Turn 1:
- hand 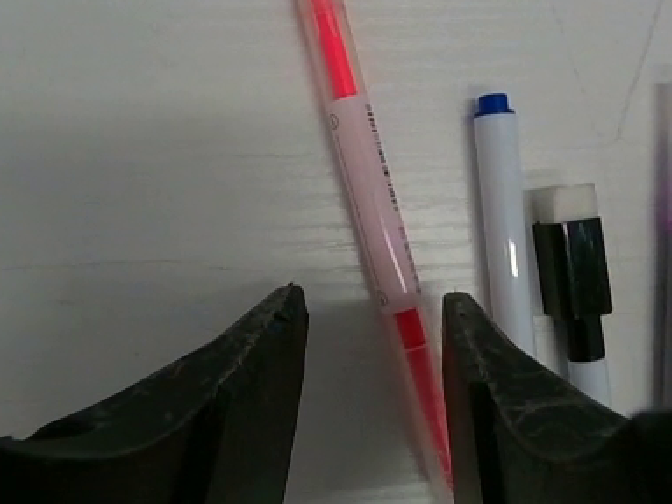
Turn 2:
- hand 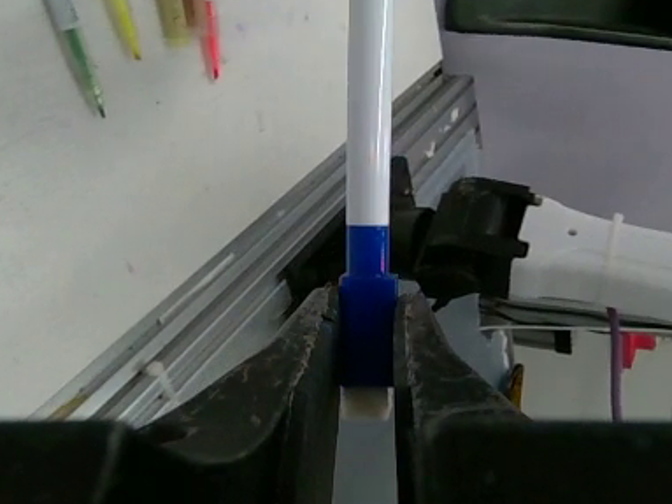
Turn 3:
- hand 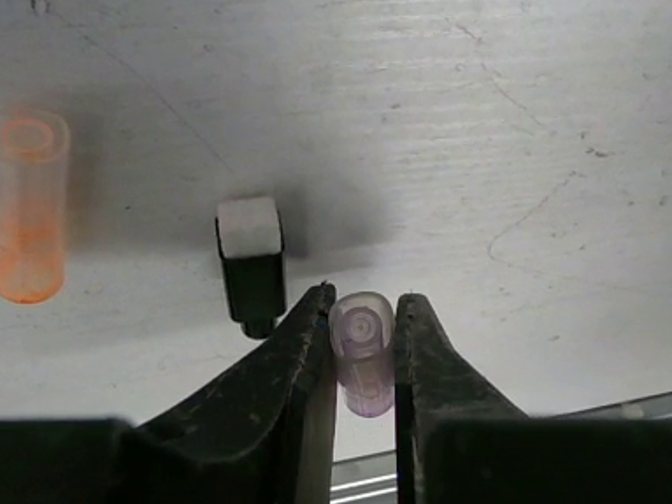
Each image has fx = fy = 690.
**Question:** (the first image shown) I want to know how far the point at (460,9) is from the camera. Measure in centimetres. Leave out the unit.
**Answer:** 16.1

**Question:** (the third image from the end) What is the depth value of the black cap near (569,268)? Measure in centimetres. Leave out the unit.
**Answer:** 15.5

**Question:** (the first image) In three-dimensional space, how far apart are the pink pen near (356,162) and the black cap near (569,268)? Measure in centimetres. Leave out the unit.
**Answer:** 5.4

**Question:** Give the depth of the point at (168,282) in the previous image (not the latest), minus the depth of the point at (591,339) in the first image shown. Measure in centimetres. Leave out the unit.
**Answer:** 25.7

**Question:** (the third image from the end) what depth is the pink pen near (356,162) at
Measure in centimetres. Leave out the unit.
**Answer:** 15.3

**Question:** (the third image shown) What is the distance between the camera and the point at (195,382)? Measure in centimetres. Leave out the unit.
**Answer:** 19.6

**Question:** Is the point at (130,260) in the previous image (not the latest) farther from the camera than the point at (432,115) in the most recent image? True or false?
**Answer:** True

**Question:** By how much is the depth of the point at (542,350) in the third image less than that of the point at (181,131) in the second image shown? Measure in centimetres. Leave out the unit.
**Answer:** 18.5

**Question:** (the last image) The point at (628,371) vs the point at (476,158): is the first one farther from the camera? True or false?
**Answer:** True

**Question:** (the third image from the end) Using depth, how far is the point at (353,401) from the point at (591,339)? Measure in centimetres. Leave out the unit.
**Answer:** 5.7

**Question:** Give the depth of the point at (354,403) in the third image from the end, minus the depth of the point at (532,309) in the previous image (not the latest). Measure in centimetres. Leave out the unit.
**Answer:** -68.6

